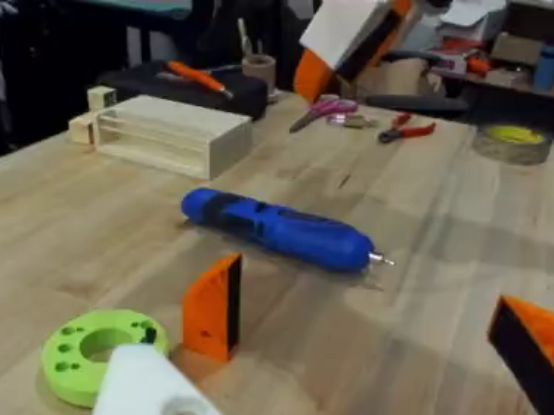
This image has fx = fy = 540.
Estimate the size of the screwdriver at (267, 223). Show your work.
Real size ≈ 22.0 cm
Endpoints: (185, 196), (388, 264)
Apparent size = √((388 - 185)² + (264 - 196)²) = 214 px
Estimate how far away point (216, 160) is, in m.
0.680
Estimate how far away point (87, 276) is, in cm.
49.1
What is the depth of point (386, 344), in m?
0.430
